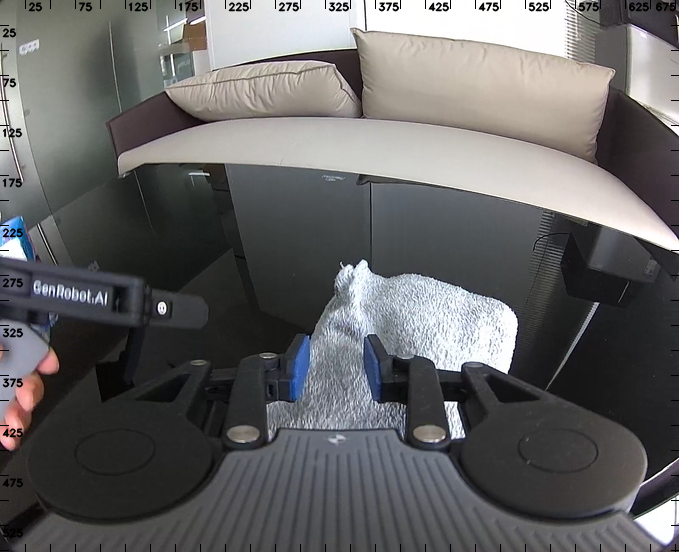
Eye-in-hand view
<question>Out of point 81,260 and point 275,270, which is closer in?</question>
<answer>Point 275,270 is nearer the lens.</answer>
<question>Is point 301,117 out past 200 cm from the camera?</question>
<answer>no</answer>
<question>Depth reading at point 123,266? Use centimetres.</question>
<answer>Looks like 31.7 cm.</answer>
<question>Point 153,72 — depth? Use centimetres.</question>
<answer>I'd estimate 225.3 cm.</answer>
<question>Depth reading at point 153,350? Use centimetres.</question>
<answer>Its depth is about 21.2 cm.</answer>
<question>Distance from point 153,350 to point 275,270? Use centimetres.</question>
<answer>About 13.3 cm apart.</answer>
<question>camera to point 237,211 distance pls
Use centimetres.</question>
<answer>I'd say 40.0 cm.</answer>
